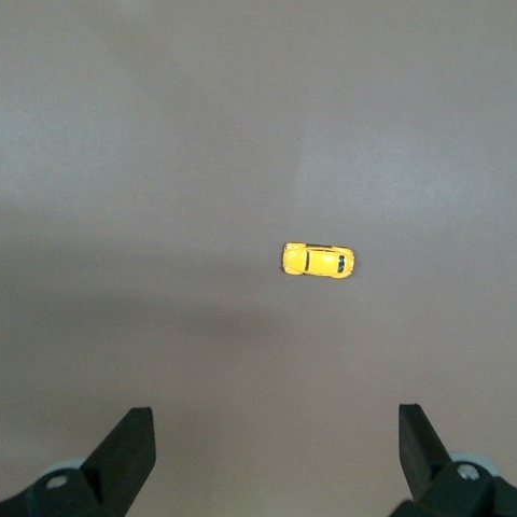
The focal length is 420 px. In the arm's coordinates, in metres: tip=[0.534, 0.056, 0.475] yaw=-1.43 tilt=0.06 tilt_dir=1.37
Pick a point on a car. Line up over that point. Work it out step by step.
Car: pixel (318, 261)
Spot straight below the gripper: (311, 272)
Offset right in the picture ~ 0.009 m
Offset up in the picture ~ 0.016 m
Picture right, in the arm's axes = (cos(yaw), sin(yaw)) = (cos(-1.43), sin(-1.43)) = (0.140, -0.990)
Picture up, in the arm's axes = (-sin(yaw), cos(yaw)) = (0.990, 0.140)
Move = offset right * picture right + offset up * picture up = 0.009 * (0.140, -0.990) + 0.016 * (0.990, 0.140) = (0.017, -0.007) m
New position = tip + move = (0.534, 0.056) + (0.017, -0.007) = (0.551, 0.049) m
Distance to move = sqrt(0.017**2 + (-0.007)**2) = 0.018 m
Lined up already (within 0.02 m)? 0.018 < 0.02, so yes
